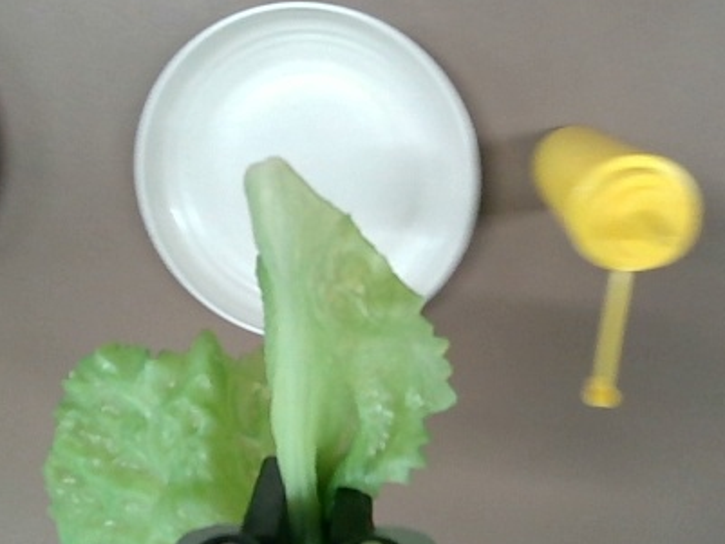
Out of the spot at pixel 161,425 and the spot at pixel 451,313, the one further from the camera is the spot at pixel 451,313.
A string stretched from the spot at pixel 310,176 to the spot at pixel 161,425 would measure 27.4 cm.
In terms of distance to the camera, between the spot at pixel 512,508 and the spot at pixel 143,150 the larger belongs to the spot at pixel 512,508.
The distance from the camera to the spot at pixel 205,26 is 40.9 cm.
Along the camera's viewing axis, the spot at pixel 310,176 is 42.5 cm out.
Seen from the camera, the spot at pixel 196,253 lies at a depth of 44.1 cm.
